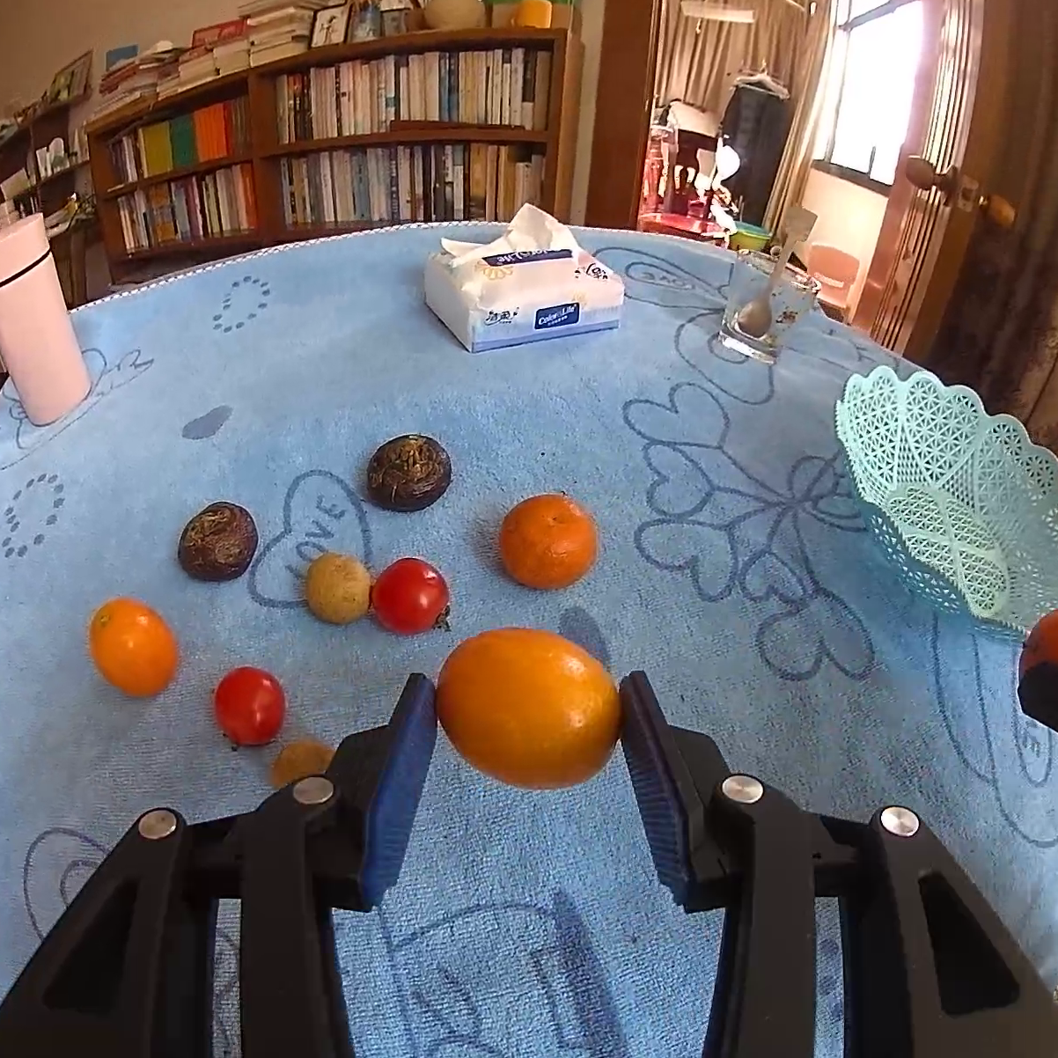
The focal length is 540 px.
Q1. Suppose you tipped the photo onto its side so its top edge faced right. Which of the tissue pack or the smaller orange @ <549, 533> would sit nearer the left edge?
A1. the smaller orange

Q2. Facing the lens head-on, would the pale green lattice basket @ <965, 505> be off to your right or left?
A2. left

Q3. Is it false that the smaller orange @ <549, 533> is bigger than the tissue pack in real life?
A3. yes

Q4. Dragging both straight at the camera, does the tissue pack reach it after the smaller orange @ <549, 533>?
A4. yes

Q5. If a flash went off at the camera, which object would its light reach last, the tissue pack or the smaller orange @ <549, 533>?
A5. the tissue pack

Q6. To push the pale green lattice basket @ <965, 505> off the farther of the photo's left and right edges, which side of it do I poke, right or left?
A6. right

